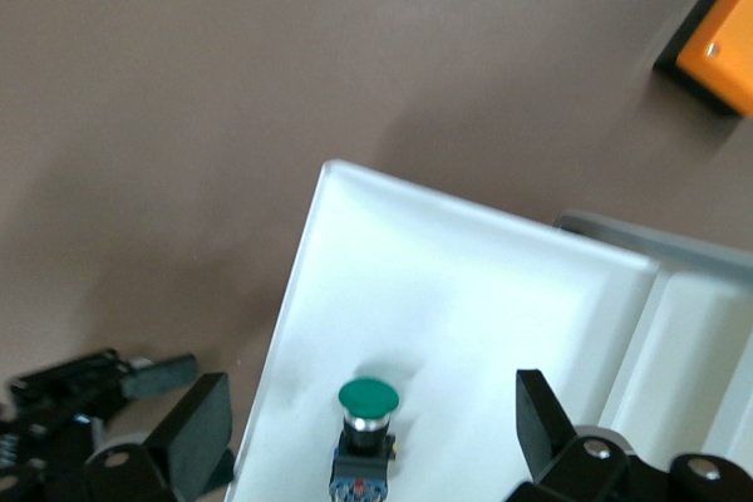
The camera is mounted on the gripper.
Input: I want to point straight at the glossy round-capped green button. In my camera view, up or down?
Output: Per the wrist feed, pointing the jaws at the glossy round-capped green button needs a move down.
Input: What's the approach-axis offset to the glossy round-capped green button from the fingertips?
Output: Ignoring sideways offset, the glossy round-capped green button is ahead of the fingertips along the tool axis by 13.3 cm.
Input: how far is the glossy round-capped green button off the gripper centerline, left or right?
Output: In the left-right direction, the glossy round-capped green button is displaced from the claw by 1.0 cm to the left.
